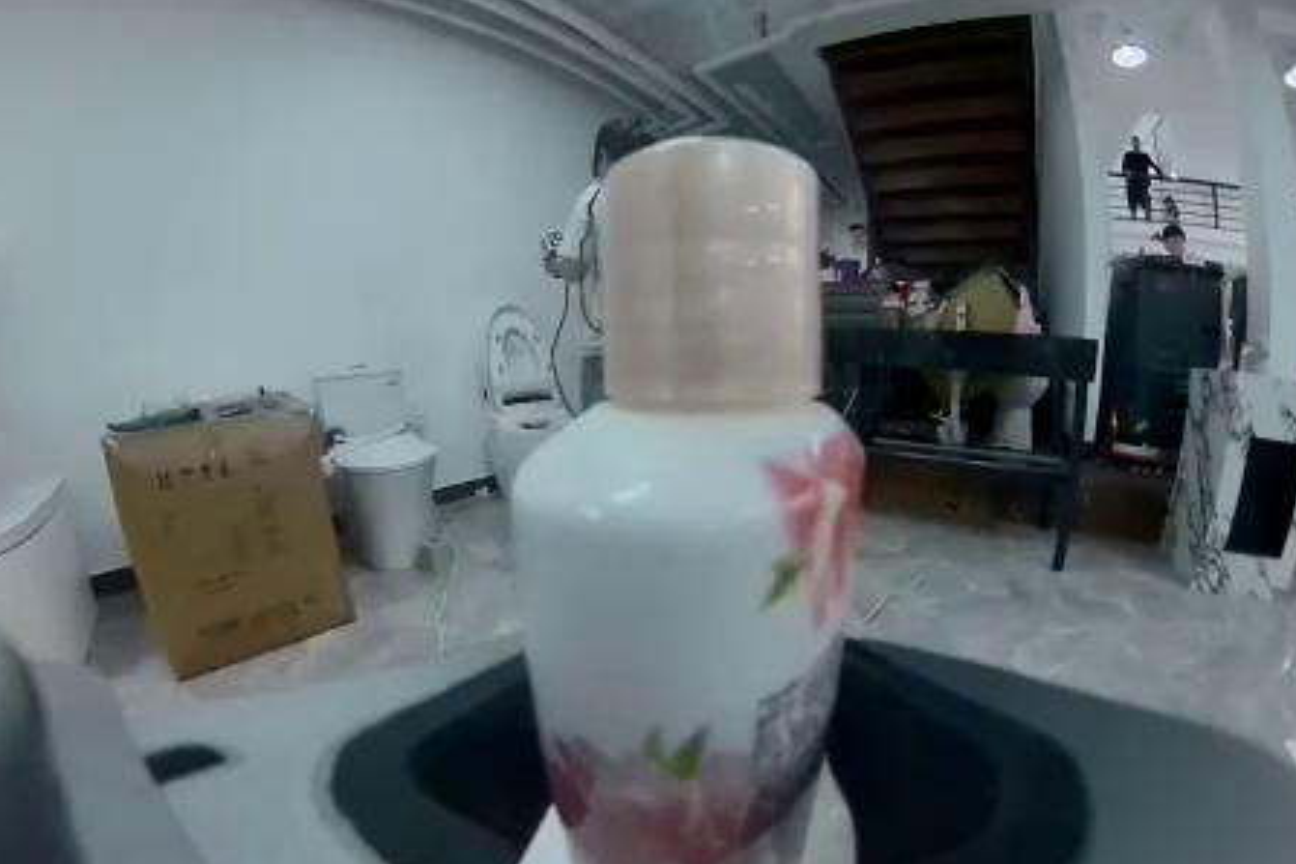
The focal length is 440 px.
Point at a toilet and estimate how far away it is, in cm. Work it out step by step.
Location: (529, 410)
Endpoints: (488, 400), (561, 397)
Apparent size = sqrt((561 - 488)^2 + (400 - 397)^2) = 73 px
Real size ≈ 35.8 cm
Depth = focal length * real size / apparent size = 440 * 35.8 / 73 = 215.8 cm
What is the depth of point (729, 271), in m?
0.096
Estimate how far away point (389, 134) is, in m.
1.437
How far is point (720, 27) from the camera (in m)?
1.943
